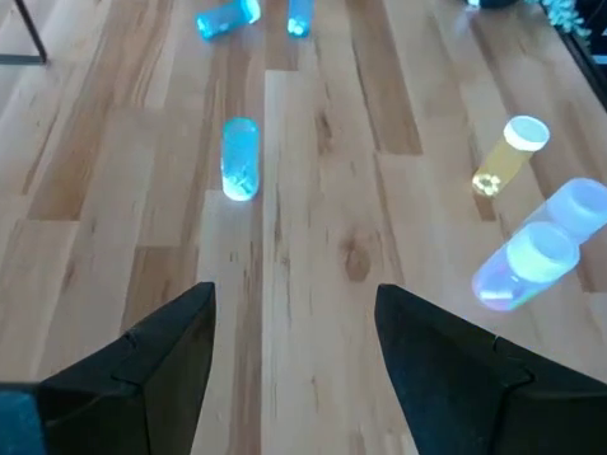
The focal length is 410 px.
the green-teal bottle seen at (237, 160) distance from viewpoint - 27.4 centimetres
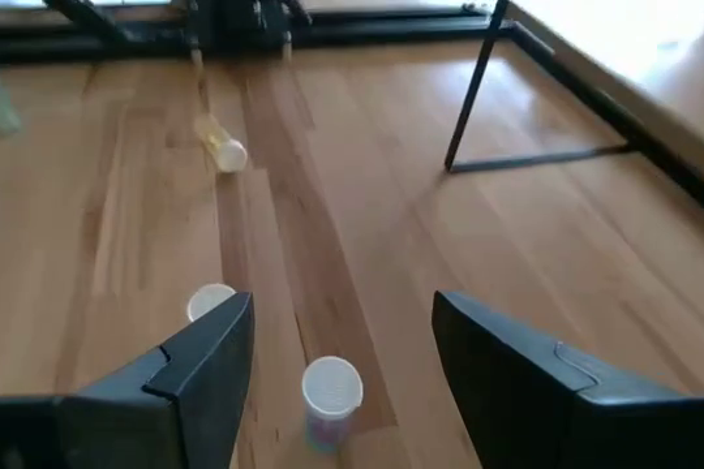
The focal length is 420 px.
the pink bottle seen at (330, 390) distance from viewpoint - 18.3 centimetres
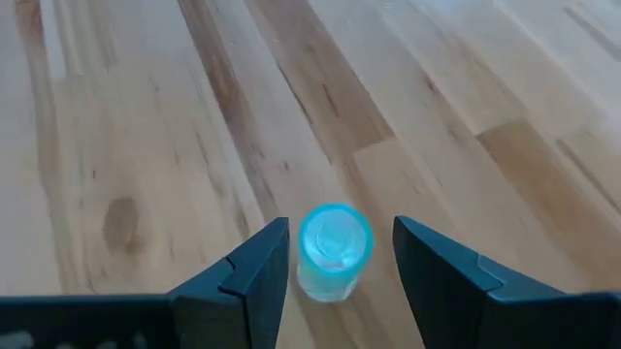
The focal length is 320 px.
the teal bottle distance from viewpoint - 9.3 centimetres
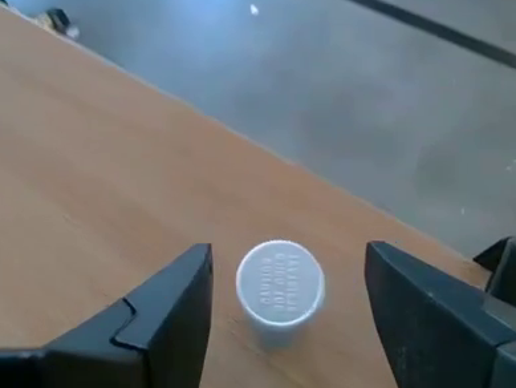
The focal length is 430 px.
the small white-capped bottle distance from viewpoint - 13.0 centimetres
